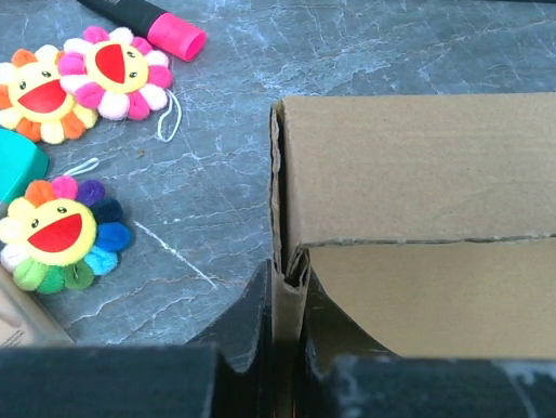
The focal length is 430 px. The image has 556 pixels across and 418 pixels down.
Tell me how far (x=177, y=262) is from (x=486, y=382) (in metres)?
0.242

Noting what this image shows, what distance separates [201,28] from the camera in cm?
32.2

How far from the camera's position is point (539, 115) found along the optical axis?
111mm

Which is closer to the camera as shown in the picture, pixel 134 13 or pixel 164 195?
pixel 164 195

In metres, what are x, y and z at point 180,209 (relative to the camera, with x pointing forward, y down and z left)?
(0.272, 0.000, 0.062)

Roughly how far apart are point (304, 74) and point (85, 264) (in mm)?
195

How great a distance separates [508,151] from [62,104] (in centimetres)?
26.8

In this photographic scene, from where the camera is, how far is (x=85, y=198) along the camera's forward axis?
257 mm

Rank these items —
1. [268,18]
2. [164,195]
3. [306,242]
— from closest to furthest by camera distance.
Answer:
[306,242], [164,195], [268,18]

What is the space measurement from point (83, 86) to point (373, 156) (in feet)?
0.762

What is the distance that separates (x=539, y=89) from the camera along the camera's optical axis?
310mm

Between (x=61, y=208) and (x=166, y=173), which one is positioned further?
(x=166, y=173)

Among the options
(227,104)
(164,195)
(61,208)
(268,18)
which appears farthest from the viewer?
(268,18)

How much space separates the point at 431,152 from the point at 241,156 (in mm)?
194

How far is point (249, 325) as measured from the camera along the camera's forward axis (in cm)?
8.9

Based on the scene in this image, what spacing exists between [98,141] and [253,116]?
10.5 centimetres

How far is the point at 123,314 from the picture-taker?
248 mm

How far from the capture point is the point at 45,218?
0.247 meters

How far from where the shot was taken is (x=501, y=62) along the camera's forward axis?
1.042 ft

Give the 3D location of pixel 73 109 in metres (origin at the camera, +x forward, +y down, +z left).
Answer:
(0.282, -0.065, 0.134)

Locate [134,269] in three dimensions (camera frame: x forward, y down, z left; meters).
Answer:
(0.258, 0.036, 0.087)

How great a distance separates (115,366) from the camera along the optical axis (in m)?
0.034

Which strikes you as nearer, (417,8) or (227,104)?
(227,104)
